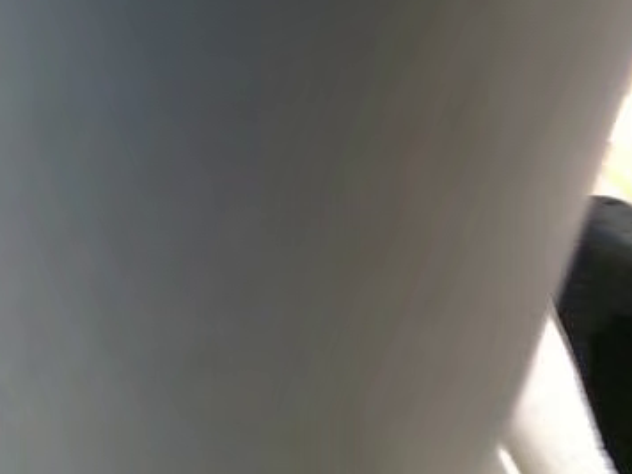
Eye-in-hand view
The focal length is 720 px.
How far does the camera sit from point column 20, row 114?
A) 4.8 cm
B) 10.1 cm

A

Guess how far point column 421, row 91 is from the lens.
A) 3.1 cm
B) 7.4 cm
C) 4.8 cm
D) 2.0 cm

C

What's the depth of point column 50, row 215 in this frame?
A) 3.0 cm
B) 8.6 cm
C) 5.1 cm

C

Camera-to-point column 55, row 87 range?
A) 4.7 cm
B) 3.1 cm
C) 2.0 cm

A

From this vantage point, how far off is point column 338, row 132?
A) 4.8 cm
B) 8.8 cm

A

